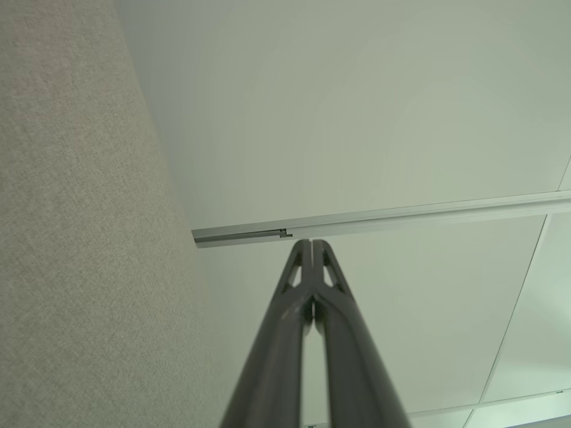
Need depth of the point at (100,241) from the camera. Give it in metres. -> Somewhere near 0.242 m.
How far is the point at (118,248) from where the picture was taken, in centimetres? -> I'd estimate 26.2 cm.
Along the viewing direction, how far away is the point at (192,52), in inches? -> Looks like 23.1 in.
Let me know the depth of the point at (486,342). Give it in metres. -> I'd say 0.978 m.
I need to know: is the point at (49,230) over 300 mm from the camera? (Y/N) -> N
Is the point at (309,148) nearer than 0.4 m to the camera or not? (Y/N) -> N
